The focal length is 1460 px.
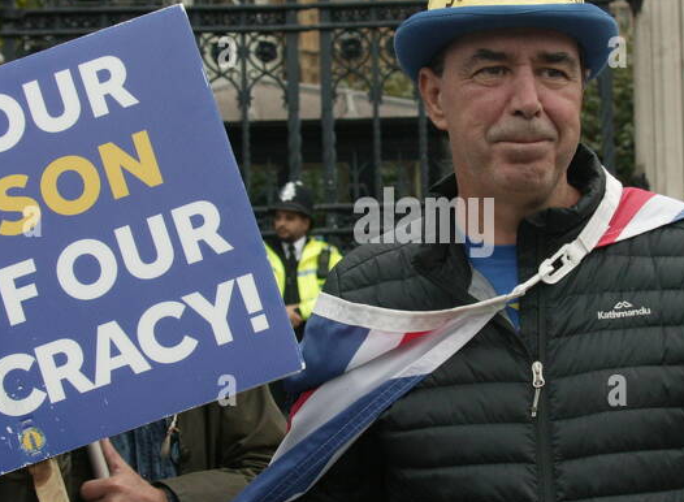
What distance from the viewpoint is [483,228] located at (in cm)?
225

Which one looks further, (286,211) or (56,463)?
(286,211)

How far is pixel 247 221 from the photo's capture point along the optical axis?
7.28 ft

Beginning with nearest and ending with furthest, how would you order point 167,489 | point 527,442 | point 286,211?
point 527,442 → point 167,489 → point 286,211

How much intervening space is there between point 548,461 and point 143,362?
0.61 meters

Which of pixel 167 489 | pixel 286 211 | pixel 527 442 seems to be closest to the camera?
pixel 527 442

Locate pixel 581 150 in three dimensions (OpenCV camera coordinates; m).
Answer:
(0.39, -0.16, 2.33)

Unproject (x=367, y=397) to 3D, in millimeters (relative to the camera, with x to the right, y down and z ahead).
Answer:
(38, 219, 2177)

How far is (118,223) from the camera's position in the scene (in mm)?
2196

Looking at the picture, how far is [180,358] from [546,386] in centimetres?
54

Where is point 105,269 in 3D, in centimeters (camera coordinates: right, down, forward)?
(-35, 3, 218)

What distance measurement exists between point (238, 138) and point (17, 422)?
1011 cm

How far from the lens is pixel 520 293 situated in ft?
6.94

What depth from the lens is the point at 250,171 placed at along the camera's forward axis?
350 inches

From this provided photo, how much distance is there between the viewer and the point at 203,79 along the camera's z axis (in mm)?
2241

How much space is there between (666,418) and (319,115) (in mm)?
9806

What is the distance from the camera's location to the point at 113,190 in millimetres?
2201

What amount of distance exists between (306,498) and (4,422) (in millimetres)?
494

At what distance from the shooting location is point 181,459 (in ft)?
10.2

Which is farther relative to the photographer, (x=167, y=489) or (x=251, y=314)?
(x=167, y=489)

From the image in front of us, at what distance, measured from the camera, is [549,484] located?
206 cm

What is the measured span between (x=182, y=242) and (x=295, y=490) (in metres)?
0.42
